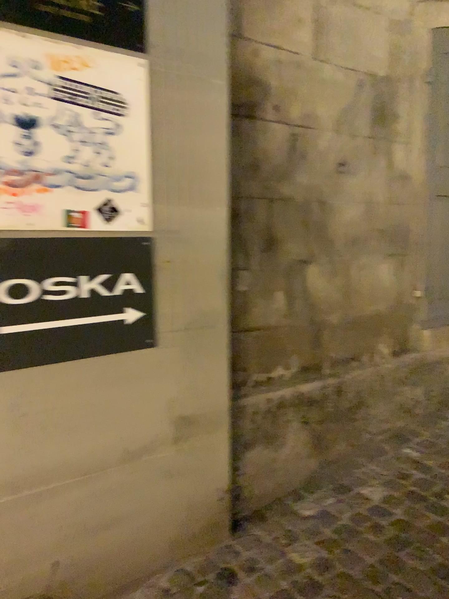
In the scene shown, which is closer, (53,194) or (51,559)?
(53,194)

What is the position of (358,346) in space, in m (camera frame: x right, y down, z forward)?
(0.71, 0.28, 2.64)

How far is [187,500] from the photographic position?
1974 millimetres

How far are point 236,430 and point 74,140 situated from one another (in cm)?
137

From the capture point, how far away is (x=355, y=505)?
2232mm

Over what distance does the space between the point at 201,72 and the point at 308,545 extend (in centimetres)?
189

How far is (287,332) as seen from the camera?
233cm

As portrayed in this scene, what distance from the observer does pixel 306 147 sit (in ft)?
7.53

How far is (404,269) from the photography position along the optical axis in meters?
2.83

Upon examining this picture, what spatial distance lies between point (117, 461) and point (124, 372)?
1.06 ft

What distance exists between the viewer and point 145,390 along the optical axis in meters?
1.80

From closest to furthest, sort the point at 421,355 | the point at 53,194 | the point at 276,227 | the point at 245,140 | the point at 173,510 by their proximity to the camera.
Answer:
the point at 53,194 → the point at 173,510 → the point at 245,140 → the point at 276,227 → the point at 421,355

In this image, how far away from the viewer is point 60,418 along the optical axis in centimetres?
162

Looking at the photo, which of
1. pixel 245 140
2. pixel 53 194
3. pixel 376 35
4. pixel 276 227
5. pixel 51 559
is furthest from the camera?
pixel 376 35

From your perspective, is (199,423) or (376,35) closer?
(199,423)

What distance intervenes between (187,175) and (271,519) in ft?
4.98

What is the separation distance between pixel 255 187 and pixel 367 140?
77cm

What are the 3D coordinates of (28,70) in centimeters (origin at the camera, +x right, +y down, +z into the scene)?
(-58, -66, 146)

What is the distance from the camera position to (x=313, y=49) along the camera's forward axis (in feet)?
7.38

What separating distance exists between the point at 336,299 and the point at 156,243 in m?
1.12

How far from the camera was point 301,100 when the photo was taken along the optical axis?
2.25m

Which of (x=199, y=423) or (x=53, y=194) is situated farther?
(x=199, y=423)

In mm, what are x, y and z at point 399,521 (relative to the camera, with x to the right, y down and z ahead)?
(752, 975, 2111)
